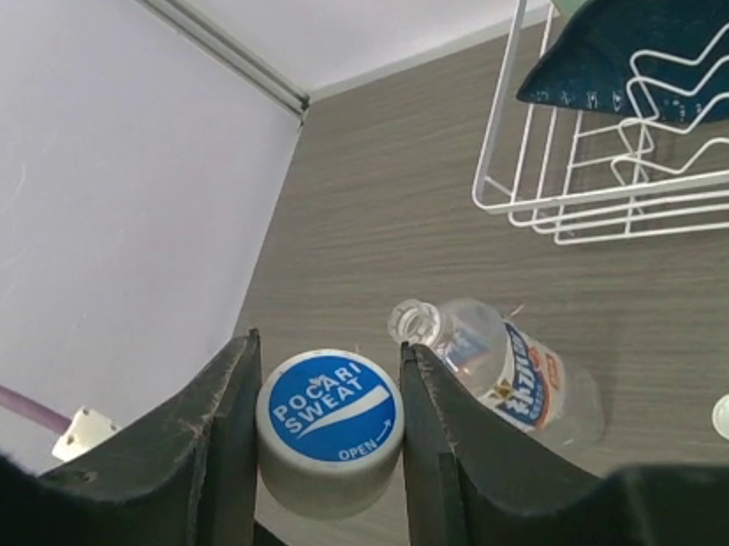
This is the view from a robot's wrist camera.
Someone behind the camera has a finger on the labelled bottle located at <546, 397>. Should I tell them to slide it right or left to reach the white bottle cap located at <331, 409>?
Left.
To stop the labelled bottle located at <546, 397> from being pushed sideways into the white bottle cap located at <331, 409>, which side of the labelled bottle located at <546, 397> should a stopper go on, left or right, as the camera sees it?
Left.
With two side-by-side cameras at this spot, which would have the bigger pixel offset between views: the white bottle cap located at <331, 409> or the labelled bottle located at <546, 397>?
The white bottle cap.
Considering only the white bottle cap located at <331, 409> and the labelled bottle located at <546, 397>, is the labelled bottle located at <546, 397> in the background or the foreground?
The background.
